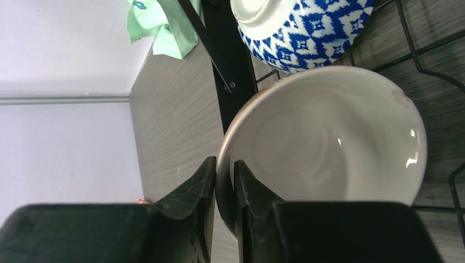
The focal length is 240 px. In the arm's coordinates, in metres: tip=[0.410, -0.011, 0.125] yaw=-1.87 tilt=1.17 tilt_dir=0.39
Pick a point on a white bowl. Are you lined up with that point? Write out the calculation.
White bowl: at (325, 135)
Spot straight below the gripper: (260, 158)
Gap right in the image: about 0.023 m
Gap up in the image: about 0.016 m
Image right, in the arm's axes = (cos(yaw), sin(yaw)) = (cos(-1.87), sin(-1.87)) = (-0.295, -0.956)
Image up, in the arm's axes = (-sin(yaw), cos(yaw)) = (0.956, -0.295)
Move = gap right * image right + gap up * image up = 0.023 * (-0.295, -0.956) + 0.016 * (0.956, -0.295) = (0.009, -0.027) m
Goal = tip + move = (0.410, -0.011) + (0.009, -0.027) = (0.419, -0.038) m
Distance to move = sqrt(0.009^2 + (-0.027)^2) = 0.028 m
Lined up (within 0.02 m)? 0.028 >= 0.02, so no
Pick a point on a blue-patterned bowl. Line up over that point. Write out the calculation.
Blue-patterned bowl: at (299, 33)
Spot straight below the gripper: (260, 158)
Gap right in the image: about 0.018 m
Gap up in the image: about 0.084 m
Image right, in the arm's axes = (cos(yaw), sin(yaw)) = (cos(-1.87), sin(-1.87)) = (-0.295, -0.956)
Image up, in the arm's axes = (-sin(yaw), cos(yaw)) = (0.956, -0.295)
Move = gap right * image right + gap up * image up = 0.018 * (-0.295, -0.956) + 0.084 * (0.956, -0.295) = (0.075, -0.042) m
Goal = tip + move = (0.410, -0.011) + (0.075, -0.042) = (0.485, -0.053) m
Distance to move = sqrt(0.075^2 + (-0.042)^2) = 0.086 m
Already lined up (within 0.02 m)? 0.086 >= 0.02, so no
